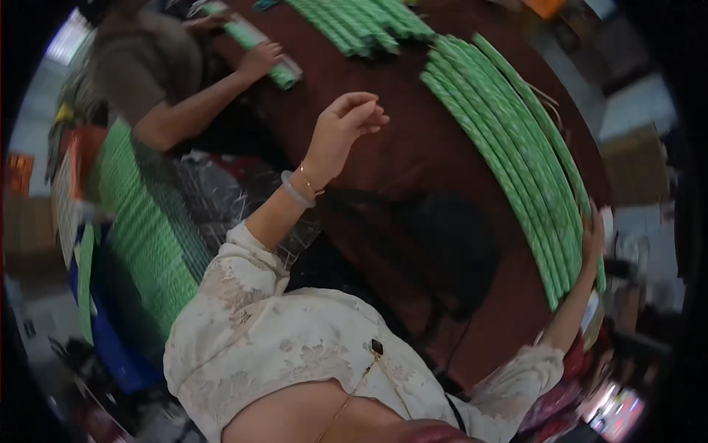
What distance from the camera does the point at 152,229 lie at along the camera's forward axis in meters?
0.670

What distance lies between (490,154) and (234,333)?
21.23 inches

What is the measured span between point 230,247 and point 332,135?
21.4cm

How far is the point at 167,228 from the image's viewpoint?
0.678 m

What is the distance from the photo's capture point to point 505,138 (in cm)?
38.2

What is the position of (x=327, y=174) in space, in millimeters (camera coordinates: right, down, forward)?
(-25, -64, 276)

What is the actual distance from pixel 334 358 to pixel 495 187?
0.450 metres

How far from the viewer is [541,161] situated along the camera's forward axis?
35.0cm

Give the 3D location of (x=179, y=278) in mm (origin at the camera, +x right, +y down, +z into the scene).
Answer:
(-617, 193, 646)

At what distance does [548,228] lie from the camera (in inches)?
15.00

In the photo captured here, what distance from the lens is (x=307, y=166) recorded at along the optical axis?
10.65 inches

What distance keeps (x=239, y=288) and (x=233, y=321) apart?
5.7 cm

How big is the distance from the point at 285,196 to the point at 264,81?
0.383 metres

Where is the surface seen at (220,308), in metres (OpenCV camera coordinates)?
(-0.115, 0.076, 0.172)

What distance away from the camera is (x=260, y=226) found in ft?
1.034

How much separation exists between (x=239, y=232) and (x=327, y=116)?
0.211 meters

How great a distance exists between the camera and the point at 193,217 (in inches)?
34.04

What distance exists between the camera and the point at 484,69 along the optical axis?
35.6 centimetres
